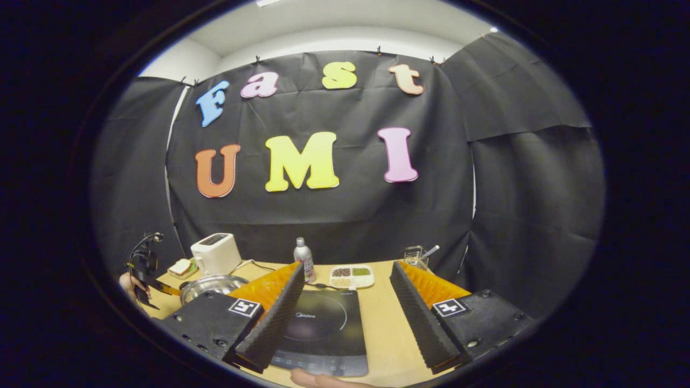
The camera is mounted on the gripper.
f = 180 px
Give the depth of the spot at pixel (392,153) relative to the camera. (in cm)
Roughly 78.5 cm from the viewpoint.
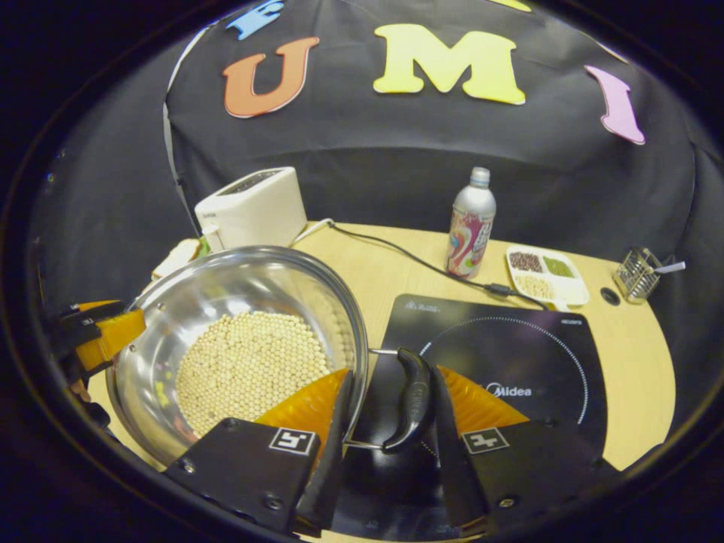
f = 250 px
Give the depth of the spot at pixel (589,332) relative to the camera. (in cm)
Roughly 20.5 cm from the viewpoint.
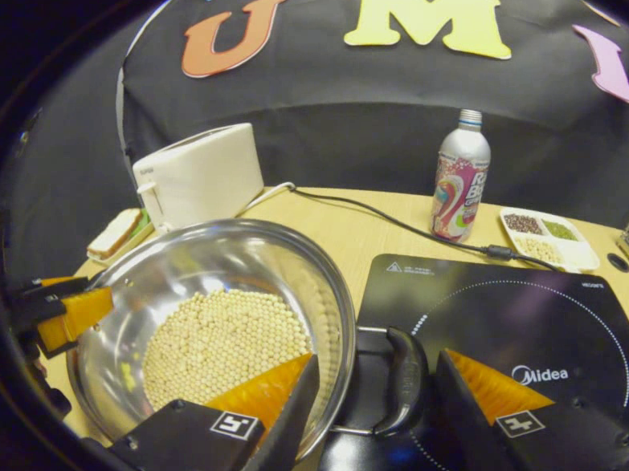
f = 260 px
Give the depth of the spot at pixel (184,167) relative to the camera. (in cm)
Roughly 33.2 cm from the viewpoint.
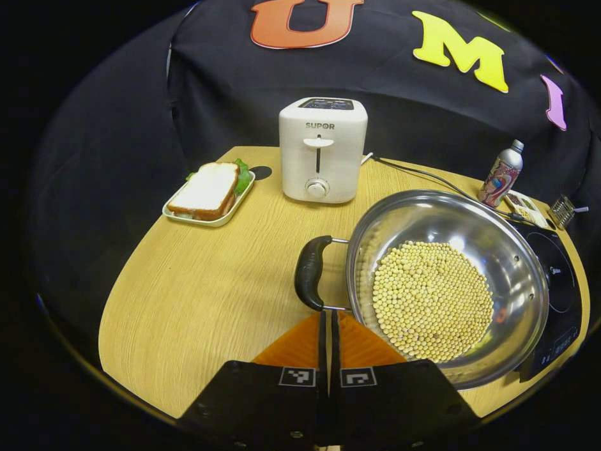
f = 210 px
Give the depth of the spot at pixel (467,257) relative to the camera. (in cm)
Roughly 20.5 cm from the viewpoint.
